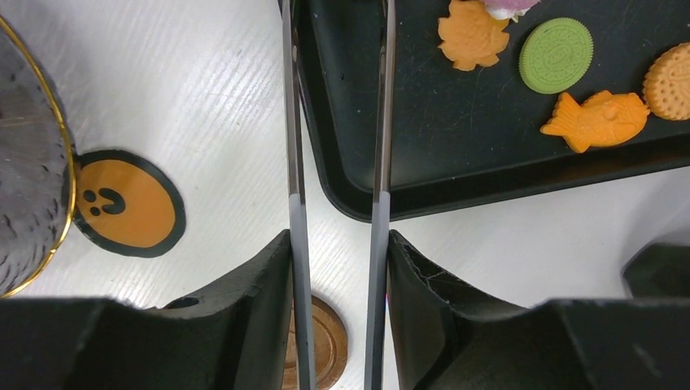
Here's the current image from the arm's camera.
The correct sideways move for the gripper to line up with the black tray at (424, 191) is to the right.
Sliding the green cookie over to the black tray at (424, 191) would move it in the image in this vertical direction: down.
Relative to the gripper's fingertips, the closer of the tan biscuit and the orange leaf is the orange leaf.
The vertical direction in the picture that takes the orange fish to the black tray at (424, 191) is down.
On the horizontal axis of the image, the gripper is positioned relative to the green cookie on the left.
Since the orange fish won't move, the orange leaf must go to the right in the image to meet it.
